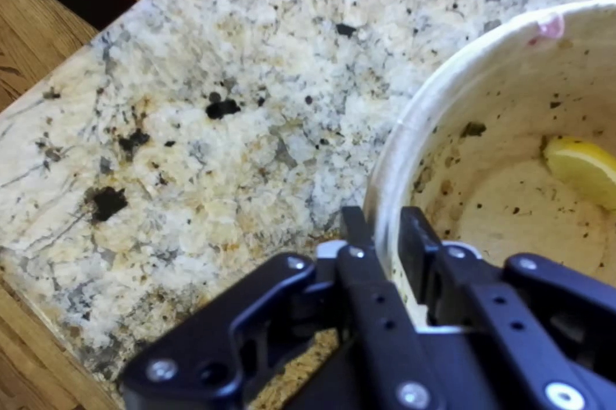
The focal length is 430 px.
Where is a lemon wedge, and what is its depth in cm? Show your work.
Pixel: (595, 176)
Edges: (580, 196), (608, 153)
Apparent size = √((608 - 580)² + (196 - 153)²) = 51 px
True size ≈ 2.5 cm
Depth = focal length × true size / apparent size = 430 × 2.5 / 51 = 21.1 cm
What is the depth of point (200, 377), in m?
0.08
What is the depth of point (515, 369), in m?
0.08
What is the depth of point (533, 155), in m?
0.22
